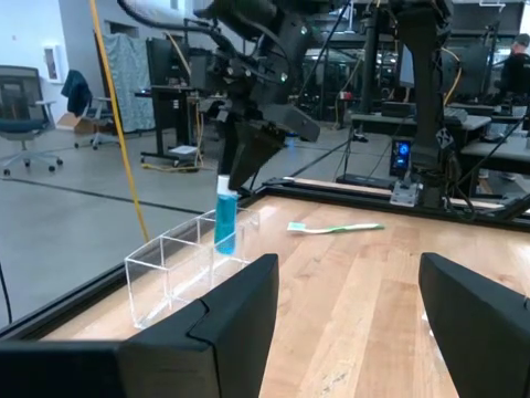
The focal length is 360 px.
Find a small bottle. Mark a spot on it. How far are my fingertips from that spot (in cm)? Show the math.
Where the fingertips would meet: at (347, 265), depth ≈ 11.0 cm
Small bottle: at (226, 206), depth ≈ 40.4 cm
Forward = object depth - fingertip depth = 40.4 - 11.0 = 29.4 cm
Right of the fingertips ≈ -10.9 cm
Down from the fingertips ≈ -1.5 cm
Total distance = sqrt(forward^2 + right^2 + down^2) = sqrt(29.4^2 + (-10.9)^2 + (-1.5)^2) = 31.4 cm
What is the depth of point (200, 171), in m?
4.11
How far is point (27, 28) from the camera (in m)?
4.36
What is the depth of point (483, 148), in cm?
121.6
